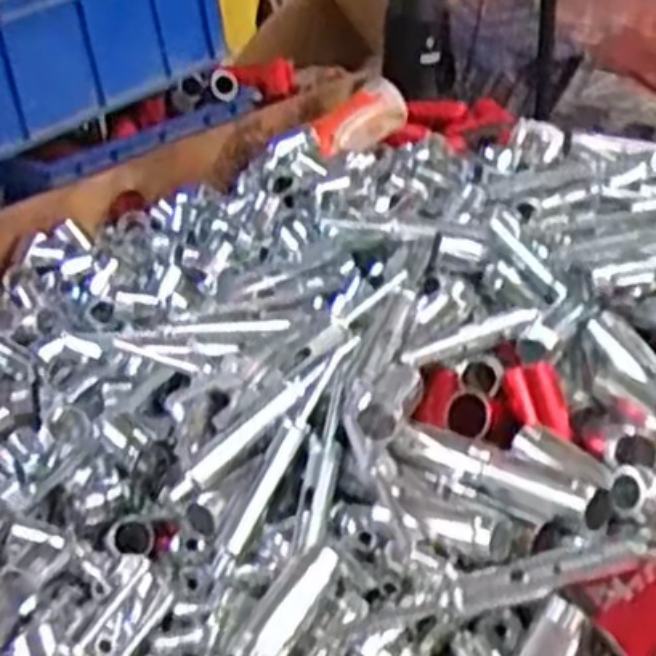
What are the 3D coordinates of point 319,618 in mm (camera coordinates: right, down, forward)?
(-4, 138, 497)

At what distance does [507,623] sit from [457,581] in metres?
0.046

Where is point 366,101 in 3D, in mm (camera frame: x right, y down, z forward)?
(45, -266, 1172)

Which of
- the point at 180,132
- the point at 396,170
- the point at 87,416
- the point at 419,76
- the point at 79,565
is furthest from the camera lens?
the point at 419,76

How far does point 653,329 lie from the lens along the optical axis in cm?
64.9

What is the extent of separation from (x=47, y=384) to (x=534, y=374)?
355 mm

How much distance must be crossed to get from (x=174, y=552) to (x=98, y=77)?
1.952ft

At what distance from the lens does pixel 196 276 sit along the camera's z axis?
2.706 feet

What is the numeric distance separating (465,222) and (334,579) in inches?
13.64

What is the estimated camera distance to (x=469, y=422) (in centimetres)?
60.5

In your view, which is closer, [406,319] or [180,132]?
[406,319]

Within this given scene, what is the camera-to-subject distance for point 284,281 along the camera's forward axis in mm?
775

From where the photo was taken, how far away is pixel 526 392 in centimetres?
59.0

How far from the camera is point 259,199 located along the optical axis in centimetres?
88.9

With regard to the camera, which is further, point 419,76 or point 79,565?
point 419,76

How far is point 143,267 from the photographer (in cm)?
85.3

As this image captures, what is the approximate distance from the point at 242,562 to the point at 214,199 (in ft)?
1.501

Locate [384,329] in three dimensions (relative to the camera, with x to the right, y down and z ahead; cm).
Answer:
(3.5, 0.1, 63.1)

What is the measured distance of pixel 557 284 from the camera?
66.9 cm

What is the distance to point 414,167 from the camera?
0.895 m

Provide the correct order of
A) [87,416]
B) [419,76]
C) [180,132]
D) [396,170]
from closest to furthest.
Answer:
[87,416] → [396,170] → [180,132] → [419,76]

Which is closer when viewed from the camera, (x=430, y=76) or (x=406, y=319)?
(x=406, y=319)

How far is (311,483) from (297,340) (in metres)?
0.120
